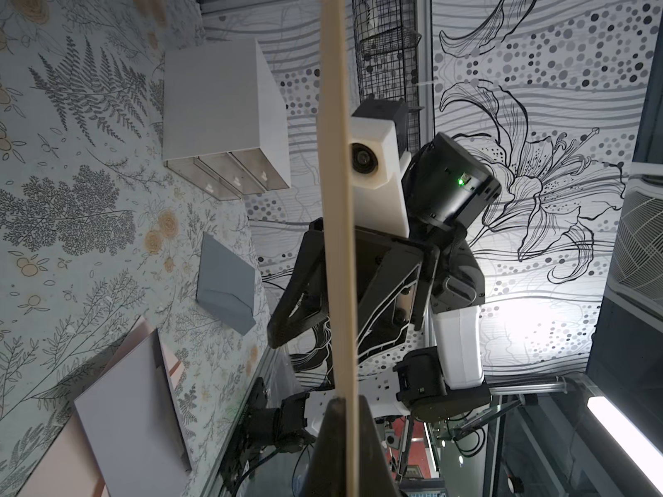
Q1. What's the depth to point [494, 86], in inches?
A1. 24.2in

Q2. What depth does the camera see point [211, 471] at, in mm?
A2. 459mm

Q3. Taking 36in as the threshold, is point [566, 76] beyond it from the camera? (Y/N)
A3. N

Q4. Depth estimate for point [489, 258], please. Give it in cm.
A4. 74.0cm

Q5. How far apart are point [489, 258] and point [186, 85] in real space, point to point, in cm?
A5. 76.1cm

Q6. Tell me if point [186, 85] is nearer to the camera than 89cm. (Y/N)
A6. Y

